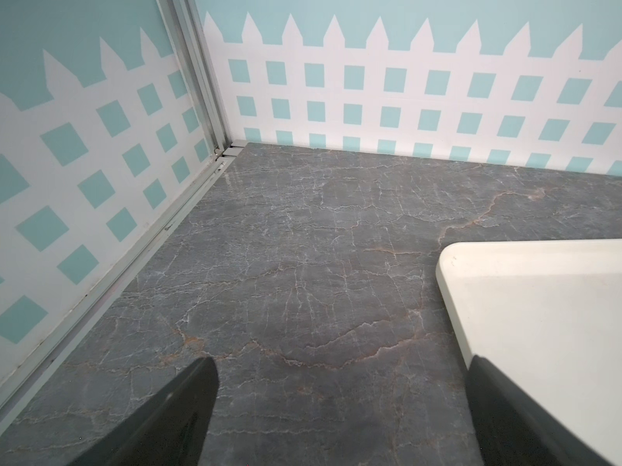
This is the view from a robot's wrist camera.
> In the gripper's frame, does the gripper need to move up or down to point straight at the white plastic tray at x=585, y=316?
down
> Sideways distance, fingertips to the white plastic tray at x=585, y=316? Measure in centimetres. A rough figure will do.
right 20cm
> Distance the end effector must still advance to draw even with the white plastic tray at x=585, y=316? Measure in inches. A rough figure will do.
approximately 4in
